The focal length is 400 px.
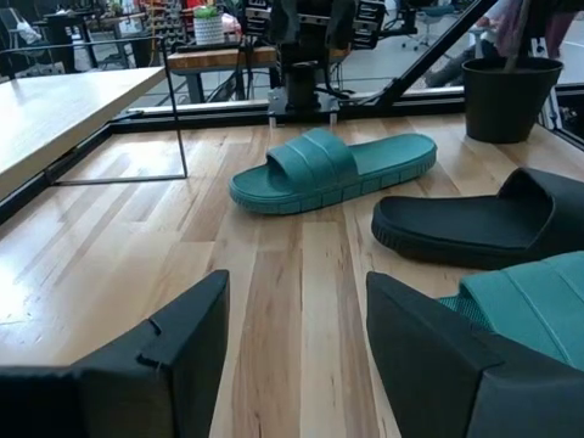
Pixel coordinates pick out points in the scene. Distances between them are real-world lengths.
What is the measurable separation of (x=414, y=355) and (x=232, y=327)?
0.805 feet

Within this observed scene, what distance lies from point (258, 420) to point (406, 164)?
344 millimetres

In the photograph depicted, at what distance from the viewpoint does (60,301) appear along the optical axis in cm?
34.1

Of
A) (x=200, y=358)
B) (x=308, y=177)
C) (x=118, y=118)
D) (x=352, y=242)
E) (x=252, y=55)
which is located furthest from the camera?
(x=252, y=55)

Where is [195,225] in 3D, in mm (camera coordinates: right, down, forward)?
(-109, 8, 437)

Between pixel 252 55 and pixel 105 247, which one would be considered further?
pixel 252 55

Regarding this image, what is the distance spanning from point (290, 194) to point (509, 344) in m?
0.374

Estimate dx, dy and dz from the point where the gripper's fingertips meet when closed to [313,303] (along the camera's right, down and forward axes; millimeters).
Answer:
(14, 49, 212)

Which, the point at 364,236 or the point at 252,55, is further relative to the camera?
the point at 252,55

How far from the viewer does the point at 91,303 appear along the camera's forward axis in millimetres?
336

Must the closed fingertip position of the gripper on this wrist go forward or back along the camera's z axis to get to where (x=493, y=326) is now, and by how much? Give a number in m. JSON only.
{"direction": "forward", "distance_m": 0.111}

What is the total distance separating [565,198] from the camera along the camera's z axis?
0.310m

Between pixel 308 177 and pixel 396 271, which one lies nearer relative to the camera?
pixel 396 271

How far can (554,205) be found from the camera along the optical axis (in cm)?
30.7

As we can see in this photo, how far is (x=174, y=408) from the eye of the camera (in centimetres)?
6.2

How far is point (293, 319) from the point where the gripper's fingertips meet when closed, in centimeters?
20.7

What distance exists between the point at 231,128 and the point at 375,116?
0.267m

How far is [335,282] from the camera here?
1.123 feet

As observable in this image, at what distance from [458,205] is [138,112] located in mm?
671

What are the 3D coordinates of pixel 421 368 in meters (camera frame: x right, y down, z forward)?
(0.024, 0.027, 0.074)

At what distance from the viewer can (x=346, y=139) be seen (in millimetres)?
648

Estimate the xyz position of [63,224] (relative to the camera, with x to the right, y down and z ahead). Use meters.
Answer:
(-0.276, 0.007, 0.459)

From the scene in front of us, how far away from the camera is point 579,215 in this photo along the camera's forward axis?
12.05 inches

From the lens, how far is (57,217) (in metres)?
0.476

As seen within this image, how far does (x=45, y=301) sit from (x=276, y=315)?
0.213 metres

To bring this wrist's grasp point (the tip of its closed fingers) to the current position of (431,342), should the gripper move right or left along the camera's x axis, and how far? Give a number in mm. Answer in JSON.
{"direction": "right", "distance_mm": 21}

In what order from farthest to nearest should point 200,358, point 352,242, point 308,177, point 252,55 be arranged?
point 252,55
point 308,177
point 352,242
point 200,358
